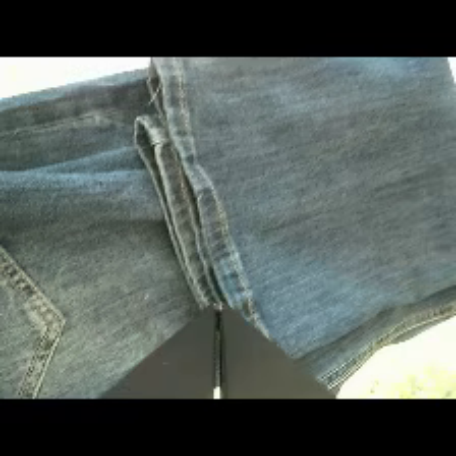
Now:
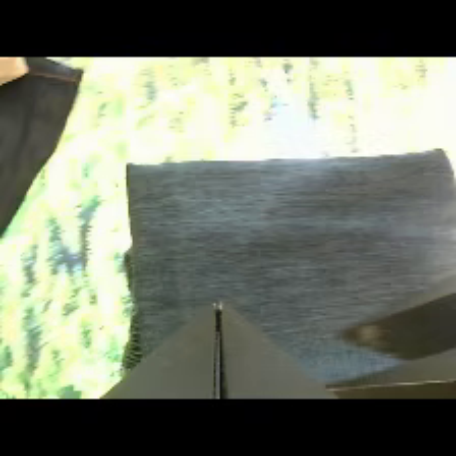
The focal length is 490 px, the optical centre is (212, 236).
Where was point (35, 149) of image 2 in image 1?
out of view
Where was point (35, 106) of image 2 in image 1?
out of view
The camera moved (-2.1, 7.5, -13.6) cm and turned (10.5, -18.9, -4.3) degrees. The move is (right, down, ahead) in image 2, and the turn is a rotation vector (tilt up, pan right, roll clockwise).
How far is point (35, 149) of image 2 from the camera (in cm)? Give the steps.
In image 1: out of view, so can't triangulate
Depth by eye ≈ 46.7 cm
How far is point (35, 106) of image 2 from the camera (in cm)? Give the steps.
In image 1: out of view, so can't triangulate
Depth by eye ≈ 47.8 cm
